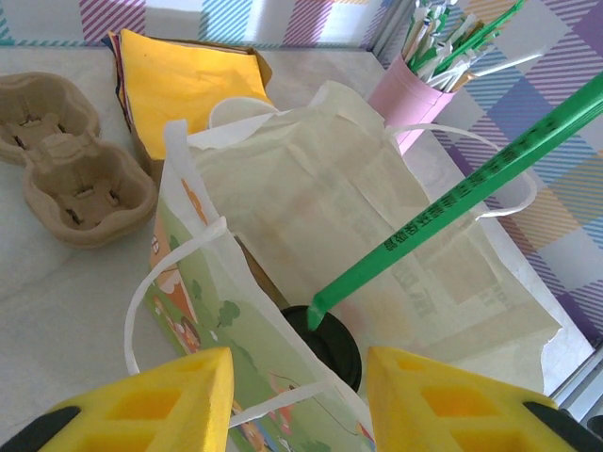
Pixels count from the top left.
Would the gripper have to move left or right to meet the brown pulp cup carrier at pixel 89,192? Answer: left
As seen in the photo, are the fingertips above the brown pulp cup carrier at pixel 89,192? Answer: No.
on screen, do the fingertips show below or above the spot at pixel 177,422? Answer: Above.
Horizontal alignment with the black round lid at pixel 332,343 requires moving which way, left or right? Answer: right
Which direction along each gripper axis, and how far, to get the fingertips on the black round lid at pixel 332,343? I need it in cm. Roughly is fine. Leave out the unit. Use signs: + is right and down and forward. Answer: (3, 14, 16)
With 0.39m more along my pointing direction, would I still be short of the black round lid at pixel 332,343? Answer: No.
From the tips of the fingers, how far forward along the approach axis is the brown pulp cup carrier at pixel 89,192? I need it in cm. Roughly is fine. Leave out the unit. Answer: 30
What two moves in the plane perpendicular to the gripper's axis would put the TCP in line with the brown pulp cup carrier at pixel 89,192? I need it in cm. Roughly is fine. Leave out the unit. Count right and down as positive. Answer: (-22, 7)
